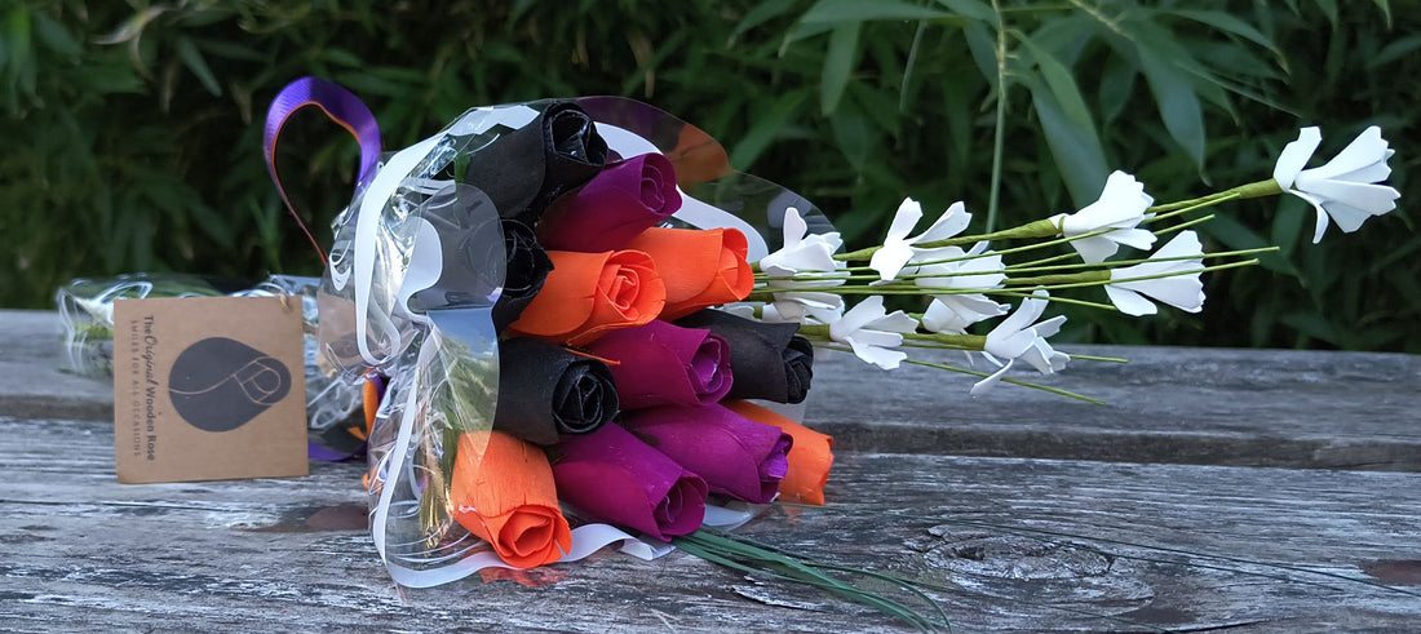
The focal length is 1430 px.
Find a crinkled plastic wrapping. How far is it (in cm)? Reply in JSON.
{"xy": [451, 297], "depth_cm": 44.2}
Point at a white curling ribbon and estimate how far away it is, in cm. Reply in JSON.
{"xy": [381, 202], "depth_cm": 45.4}
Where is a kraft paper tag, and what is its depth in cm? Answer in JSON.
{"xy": [208, 389], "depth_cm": 57.0}
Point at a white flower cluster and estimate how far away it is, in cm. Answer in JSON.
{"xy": [991, 275], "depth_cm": 49.3}
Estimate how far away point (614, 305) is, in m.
0.449
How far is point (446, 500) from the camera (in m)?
0.465
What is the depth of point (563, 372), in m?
0.447
